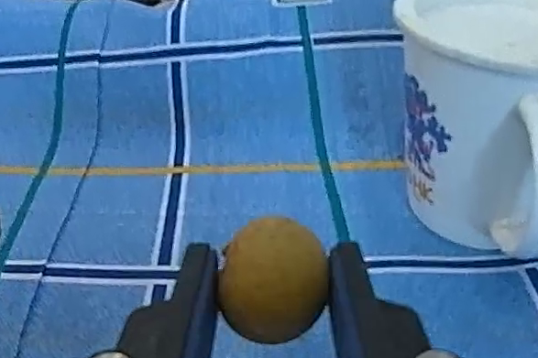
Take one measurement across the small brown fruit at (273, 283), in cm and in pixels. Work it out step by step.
Real span ≈ 2.8 cm
Edges: (273, 215), (273, 344)
Apparent span = 344 − 215 = 129 px
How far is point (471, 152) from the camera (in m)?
0.21
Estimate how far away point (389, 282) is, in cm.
21.1
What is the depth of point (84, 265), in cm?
22.9
